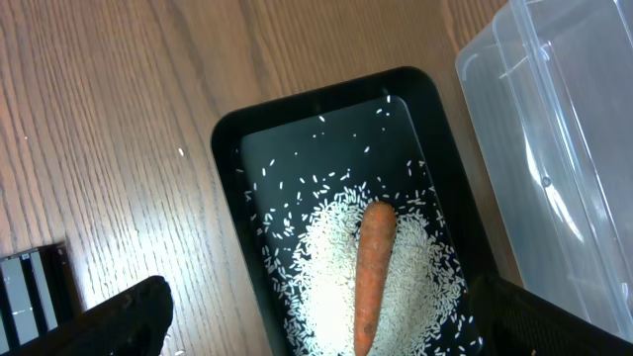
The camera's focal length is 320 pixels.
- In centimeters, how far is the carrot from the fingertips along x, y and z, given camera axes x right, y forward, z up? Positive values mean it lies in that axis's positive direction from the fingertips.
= (5.0, 16.4, 0.2)
